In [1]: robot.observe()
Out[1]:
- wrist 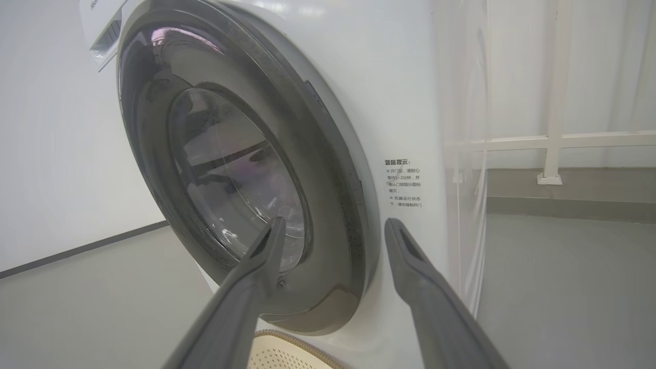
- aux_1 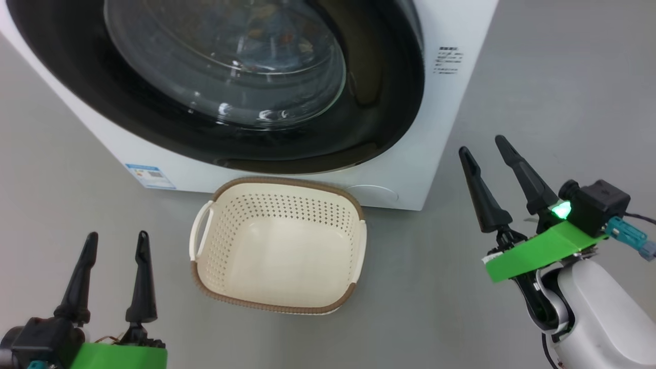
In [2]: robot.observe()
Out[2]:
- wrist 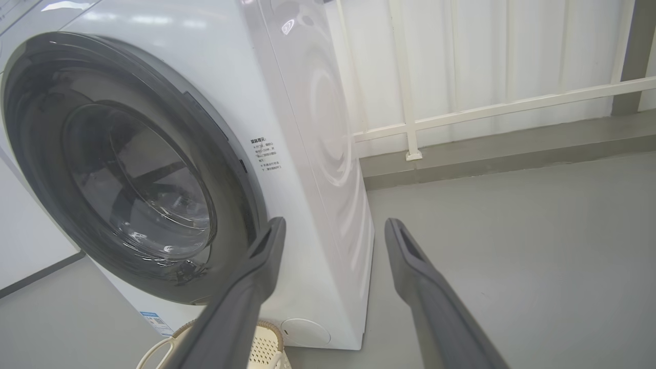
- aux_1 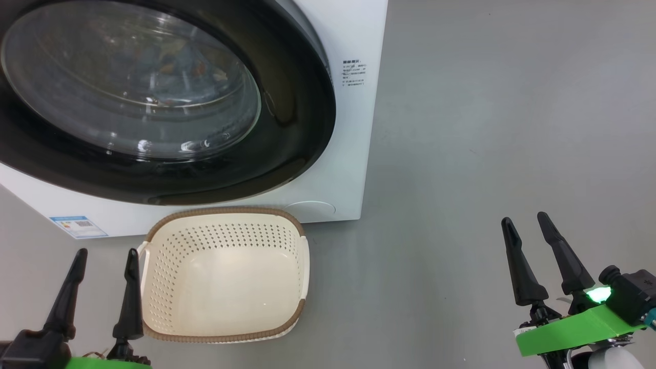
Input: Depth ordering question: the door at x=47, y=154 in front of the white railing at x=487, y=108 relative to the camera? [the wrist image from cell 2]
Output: Yep.
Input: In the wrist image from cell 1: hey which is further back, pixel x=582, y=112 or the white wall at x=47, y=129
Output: The white wall at x=47, y=129.
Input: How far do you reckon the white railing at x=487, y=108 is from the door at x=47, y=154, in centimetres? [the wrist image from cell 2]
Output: 152.5 cm.
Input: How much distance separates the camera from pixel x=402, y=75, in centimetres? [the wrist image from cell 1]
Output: 18.8 cm.
